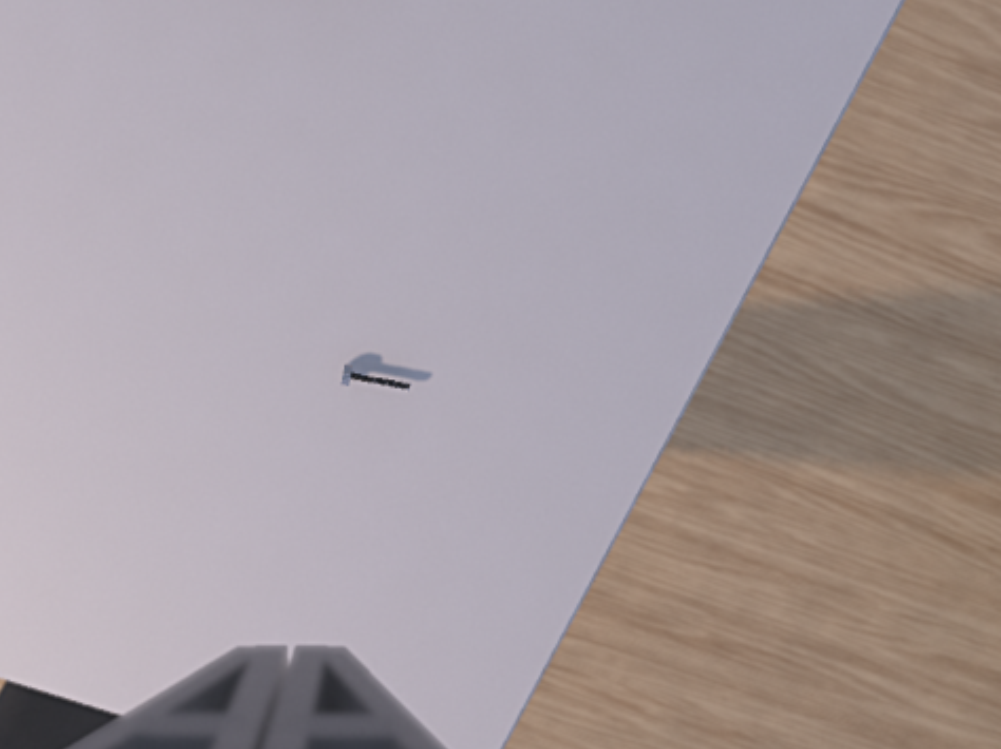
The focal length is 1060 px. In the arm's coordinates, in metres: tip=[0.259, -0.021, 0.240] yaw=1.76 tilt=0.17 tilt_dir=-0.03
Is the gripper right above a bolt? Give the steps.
Bolt: pixel (370, 378)
Spot straight below the gripper: (409, 143)
Offset right in the image ~ -0.014 m
Offset up in the image ~ -0.078 m
Image right, in the arm's axes = (cos(yaw), sin(yaw)) = (cos(1.76), sin(1.76)) = (-0.188, 0.982)
Image up, in the arm's axes = (-sin(yaw), cos(yaw)) = (-0.982, -0.188)
Move = offset right * image right + offset up * image up = -0.014 * (-0.188, 0.982) + (-0.078) * (-0.982, -0.188) = (0.079, 0.001) m
New position = tip + move = (0.259, -0.021) + (0.079, 0.001) = (0.338, -0.020) m
Distance to move = sqrt(0.079**2 + 0.001**2) = 0.079 m
Lined up (within 0.02 m)? 0.079 >= 0.02, so no
